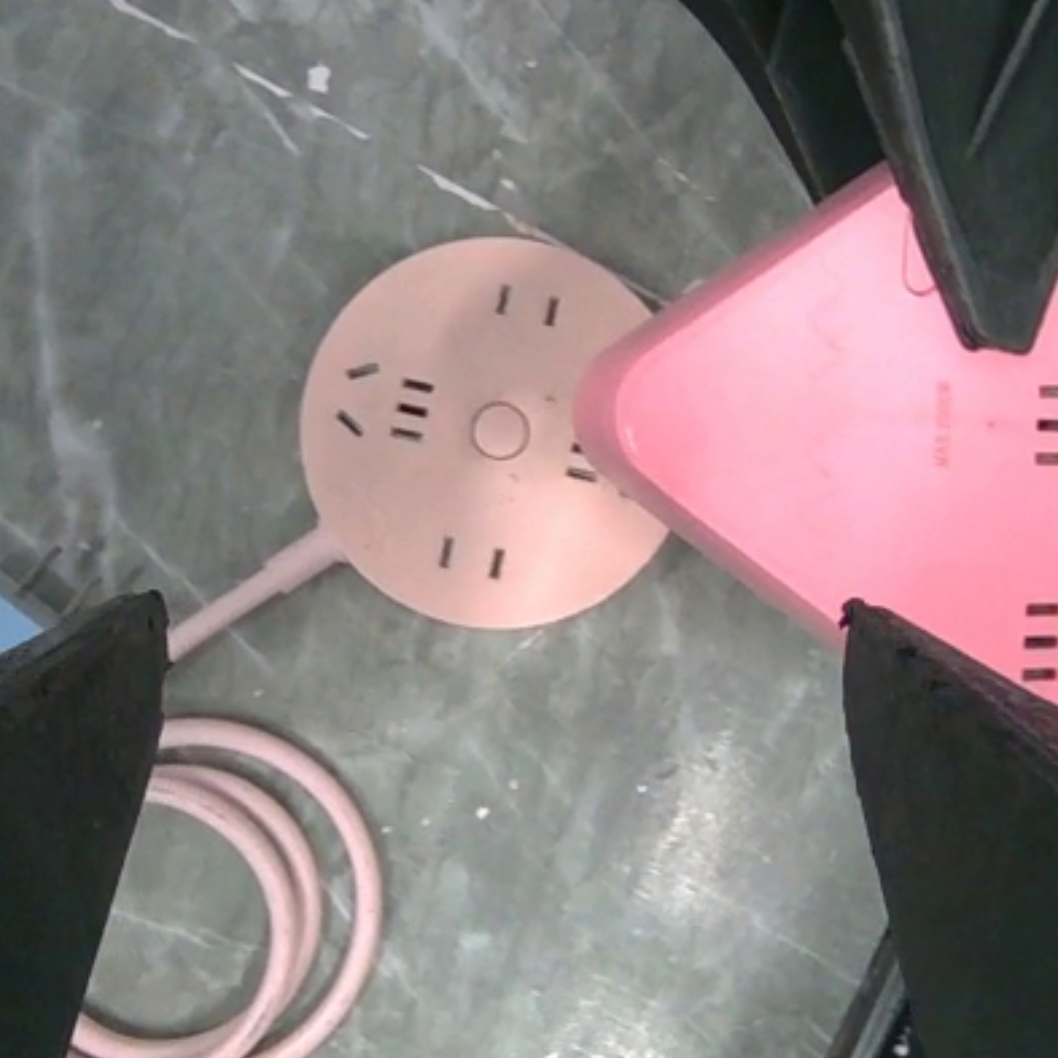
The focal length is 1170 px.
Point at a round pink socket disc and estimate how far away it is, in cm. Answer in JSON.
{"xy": [477, 518], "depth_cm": 29.4}
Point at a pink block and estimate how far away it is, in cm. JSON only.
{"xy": [897, 469], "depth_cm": 21.2}
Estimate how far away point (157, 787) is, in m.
0.291
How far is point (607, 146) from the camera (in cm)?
33.6
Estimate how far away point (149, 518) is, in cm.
31.2
